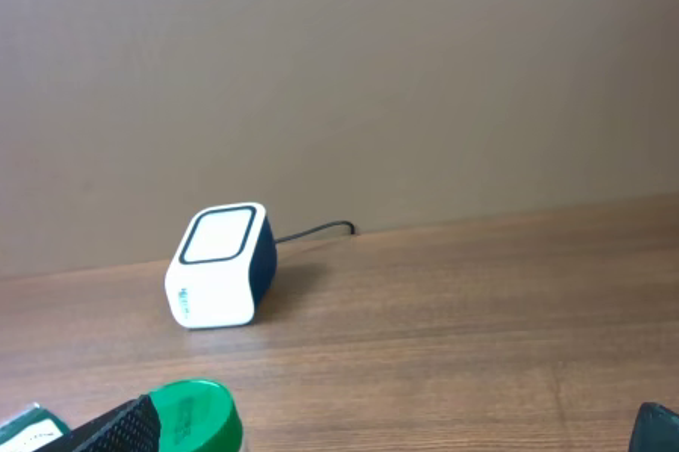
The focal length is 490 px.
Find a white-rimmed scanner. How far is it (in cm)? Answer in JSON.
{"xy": [220, 275], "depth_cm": 47.4}
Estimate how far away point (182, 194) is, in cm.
64.1
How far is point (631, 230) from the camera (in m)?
0.531
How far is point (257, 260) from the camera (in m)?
0.503
